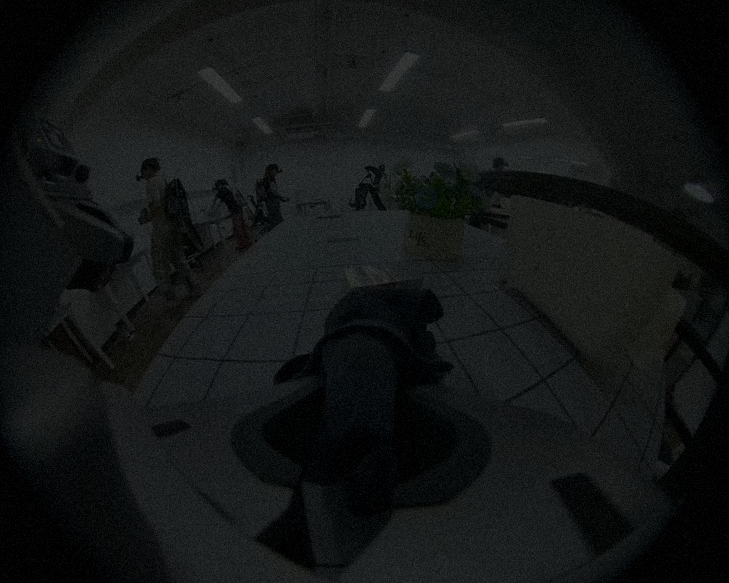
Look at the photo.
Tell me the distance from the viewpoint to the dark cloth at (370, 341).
~3.4in
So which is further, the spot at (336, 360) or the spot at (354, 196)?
the spot at (354, 196)
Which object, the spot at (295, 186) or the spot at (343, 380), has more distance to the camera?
the spot at (295, 186)
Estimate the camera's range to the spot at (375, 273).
~8.0in
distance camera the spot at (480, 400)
~2.5in
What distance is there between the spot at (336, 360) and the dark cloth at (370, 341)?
~0.8in
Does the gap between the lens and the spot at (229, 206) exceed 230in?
no
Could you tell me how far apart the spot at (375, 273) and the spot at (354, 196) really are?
~225.3in
